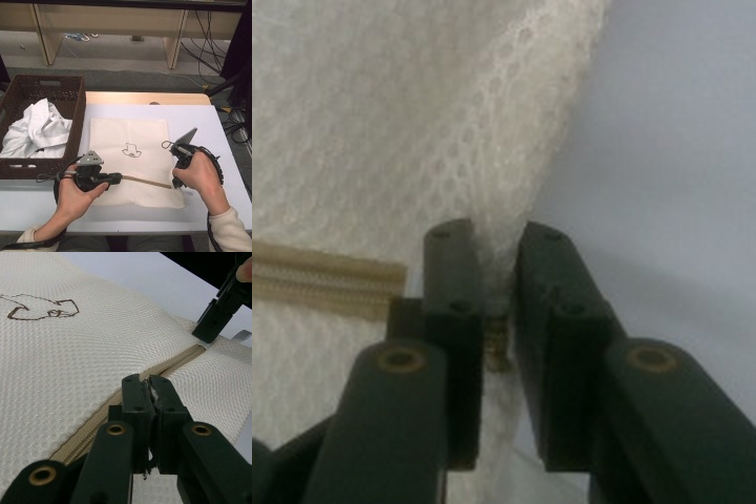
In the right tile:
I need to know which is nearer the camera, point <704, 249> or point <504, 349>.
Point <504, 349>
How much farther off is point <450, 128> than point <577, 352>? Report lengths in millimetres.
31 mm
What is the true 3D distance from point <445, 418> to point <450, 128>? Report lengths in millimetres.
59 mm
distance from camera to point <622, 107>? Report lengths in millimetres.
144 mm
Is point <445, 418> nearer to the camera than point <374, 112>, or the other way round?
Point <445, 418>
how far between point <622, 107> and point <704, 249>
Report lengths in millimetres.
43 mm
how far is point <374, 112> from point <577, 352> in real life
Report lengths in millimetres.
60 mm
